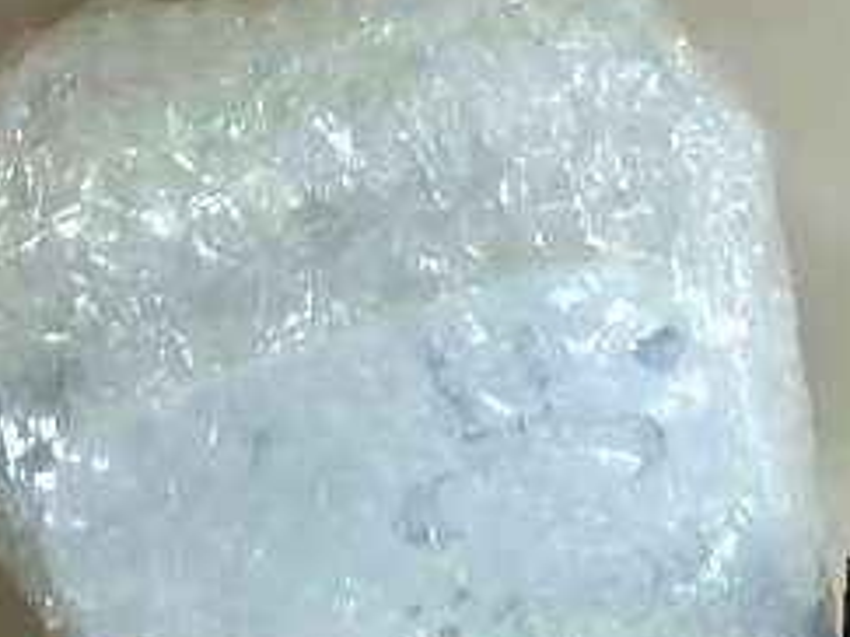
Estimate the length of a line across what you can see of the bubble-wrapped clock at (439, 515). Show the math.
Actual size ≈ 7.8 cm
Edges: (30, 594), (810, 445)
Apparent size = √((810 − 30)² + (594 − 445)²) = 794 px
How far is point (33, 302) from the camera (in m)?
0.106
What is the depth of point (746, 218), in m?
0.110
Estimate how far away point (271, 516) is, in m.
0.113
